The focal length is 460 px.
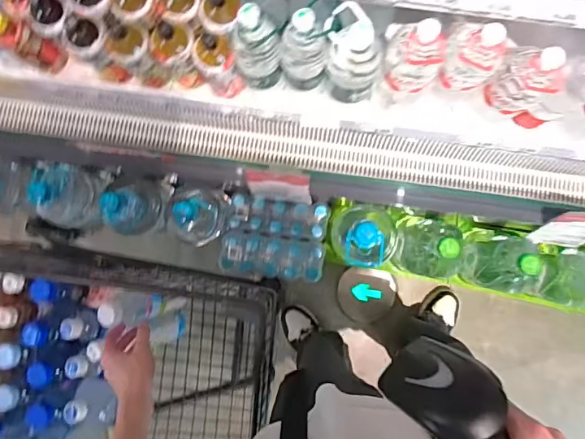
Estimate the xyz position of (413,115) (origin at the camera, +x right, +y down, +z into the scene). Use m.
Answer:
(0.276, -0.238, 1.026)

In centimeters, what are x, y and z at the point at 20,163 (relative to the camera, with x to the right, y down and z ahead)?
(-79.3, -16.4, 134.0)

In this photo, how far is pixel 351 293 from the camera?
140.6cm

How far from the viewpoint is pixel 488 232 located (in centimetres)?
128.9

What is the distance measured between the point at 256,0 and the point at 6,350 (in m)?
0.740

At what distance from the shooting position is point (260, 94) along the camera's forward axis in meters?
1.013

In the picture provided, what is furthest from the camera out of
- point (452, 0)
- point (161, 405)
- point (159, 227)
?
point (159, 227)

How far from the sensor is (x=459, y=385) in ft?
1.220

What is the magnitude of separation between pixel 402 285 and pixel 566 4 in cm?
91.2

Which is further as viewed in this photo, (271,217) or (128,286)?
(271,217)

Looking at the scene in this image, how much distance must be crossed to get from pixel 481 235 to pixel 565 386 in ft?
1.703

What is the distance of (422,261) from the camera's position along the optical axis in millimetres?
1205

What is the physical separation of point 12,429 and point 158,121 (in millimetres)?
693

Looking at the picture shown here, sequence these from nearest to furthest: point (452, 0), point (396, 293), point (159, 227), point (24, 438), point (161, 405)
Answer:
1. point (452, 0)
2. point (24, 438)
3. point (161, 405)
4. point (159, 227)
5. point (396, 293)

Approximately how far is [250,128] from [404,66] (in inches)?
16.96

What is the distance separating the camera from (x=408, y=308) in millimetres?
1377

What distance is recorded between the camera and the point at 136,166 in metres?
1.328

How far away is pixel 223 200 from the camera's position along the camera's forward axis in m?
1.338

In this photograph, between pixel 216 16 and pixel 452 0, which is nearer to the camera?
pixel 452 0

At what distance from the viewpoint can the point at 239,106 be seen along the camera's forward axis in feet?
3.370

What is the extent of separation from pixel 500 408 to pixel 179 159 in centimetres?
113.9

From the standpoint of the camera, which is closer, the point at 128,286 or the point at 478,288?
the point at 128,286

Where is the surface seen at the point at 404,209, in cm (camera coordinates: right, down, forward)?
(32.0, -3.1, 130.6)
